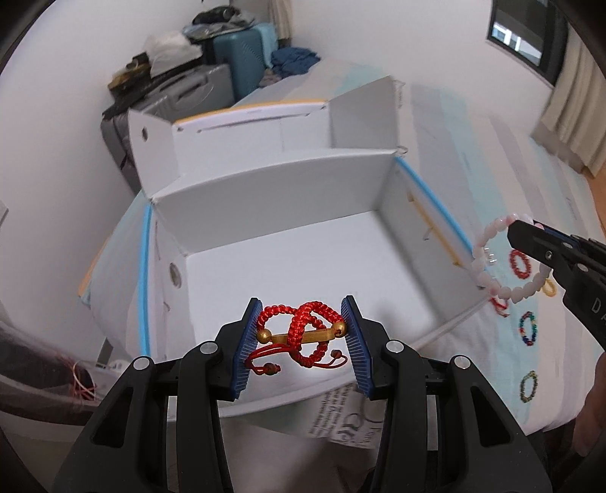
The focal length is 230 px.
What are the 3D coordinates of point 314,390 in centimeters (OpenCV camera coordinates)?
(0.9, 9.9, 14.2)

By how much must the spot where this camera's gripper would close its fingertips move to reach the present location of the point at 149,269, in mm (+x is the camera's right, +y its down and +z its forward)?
(-147, -16, 61)

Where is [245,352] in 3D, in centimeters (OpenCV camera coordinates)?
(-2.2, 4.0, 8.4)

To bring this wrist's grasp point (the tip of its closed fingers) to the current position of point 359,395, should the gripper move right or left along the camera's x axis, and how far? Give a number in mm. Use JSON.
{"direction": "right", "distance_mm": 70}

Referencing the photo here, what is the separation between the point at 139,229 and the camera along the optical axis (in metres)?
0.361

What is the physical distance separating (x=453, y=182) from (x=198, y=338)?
0.604 metres

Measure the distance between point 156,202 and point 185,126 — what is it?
251mm

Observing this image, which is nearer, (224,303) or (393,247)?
(224,303)

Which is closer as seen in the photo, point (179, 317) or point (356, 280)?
point (179, 317)

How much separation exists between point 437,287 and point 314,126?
40.3 centimetres

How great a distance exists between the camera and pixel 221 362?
0.237 ft

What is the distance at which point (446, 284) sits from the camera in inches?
10.23

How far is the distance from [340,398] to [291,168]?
0.927 feet

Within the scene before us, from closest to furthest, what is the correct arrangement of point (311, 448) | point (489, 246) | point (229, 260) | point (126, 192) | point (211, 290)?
point (311, 448) < point (211, 290) < point (229, 260) < point (489, 246) < point (126, 192)

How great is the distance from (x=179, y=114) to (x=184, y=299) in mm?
552

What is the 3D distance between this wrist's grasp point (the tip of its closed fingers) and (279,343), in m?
0.036

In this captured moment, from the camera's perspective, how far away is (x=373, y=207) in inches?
14.97

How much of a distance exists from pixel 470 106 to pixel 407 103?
447 millimetres

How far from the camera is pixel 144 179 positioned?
223 millimetres

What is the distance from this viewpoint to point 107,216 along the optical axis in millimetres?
615

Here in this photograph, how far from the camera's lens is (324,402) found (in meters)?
0.232

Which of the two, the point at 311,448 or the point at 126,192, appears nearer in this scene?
the point at 311,448

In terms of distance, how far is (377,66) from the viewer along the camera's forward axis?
84.7 centimetres

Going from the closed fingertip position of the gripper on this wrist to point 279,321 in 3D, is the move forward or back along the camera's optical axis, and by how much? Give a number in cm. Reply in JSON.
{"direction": "forward", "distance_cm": 14.9}

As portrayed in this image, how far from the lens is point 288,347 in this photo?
0.093 meters

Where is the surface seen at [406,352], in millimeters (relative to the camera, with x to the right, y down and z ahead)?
(37, 36, 71)

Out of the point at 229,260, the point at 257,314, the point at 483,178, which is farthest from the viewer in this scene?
the point at 483,178
